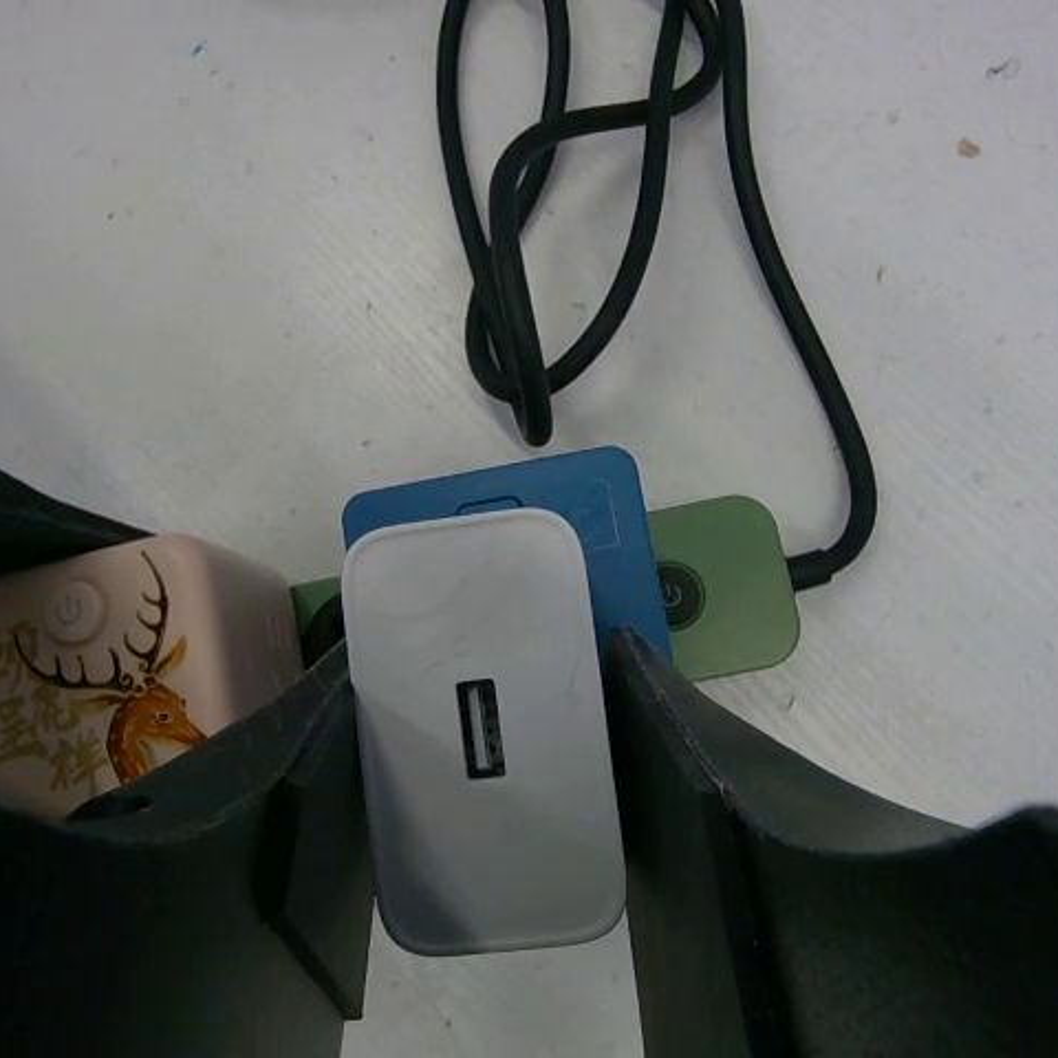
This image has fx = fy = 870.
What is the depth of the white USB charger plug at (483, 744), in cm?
11.2
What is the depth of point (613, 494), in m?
0.166
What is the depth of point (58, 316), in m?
0.283
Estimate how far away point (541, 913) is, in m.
0.111
